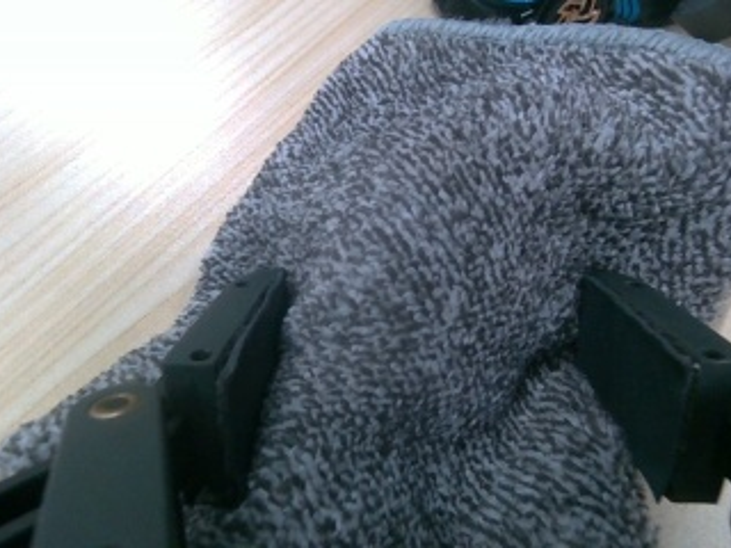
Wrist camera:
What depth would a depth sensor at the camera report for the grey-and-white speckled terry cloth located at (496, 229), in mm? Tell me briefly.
Looks like 83 millimeters.
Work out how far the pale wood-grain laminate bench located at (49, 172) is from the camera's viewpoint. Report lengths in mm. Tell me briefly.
Maybe 149 millimeters.
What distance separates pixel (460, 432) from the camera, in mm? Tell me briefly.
That's 83 millimeters.
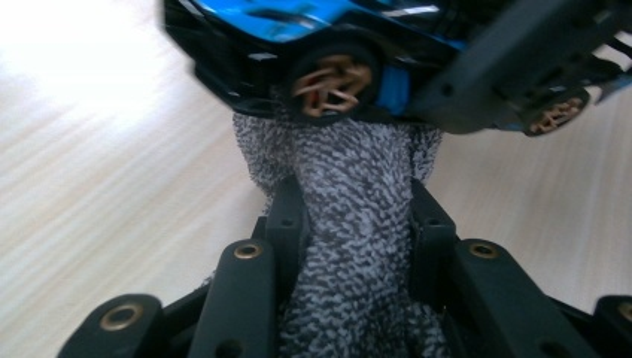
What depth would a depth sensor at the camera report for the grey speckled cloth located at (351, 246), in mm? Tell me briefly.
Looks like 68 millimeters.
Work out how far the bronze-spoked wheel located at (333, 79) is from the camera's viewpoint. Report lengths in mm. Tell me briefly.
Maybe 71 millimeters.
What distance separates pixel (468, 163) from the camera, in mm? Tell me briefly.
That's 177 millimeters.
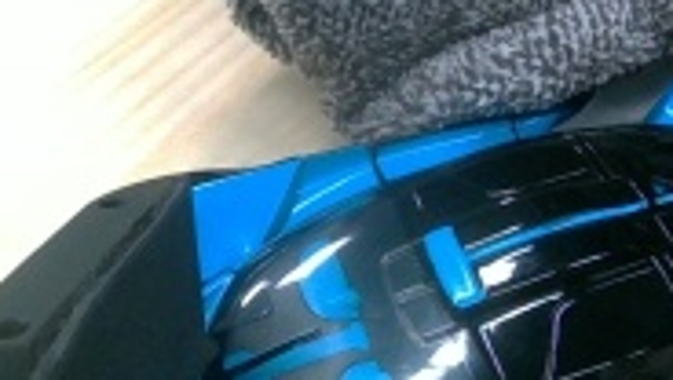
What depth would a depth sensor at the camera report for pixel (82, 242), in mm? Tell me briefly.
Looks like 77 millimeters.
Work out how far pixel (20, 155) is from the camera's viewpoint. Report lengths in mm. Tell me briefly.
Maybe 154 millimeters.
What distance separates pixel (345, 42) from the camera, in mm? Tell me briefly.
That's 124 millimeters.
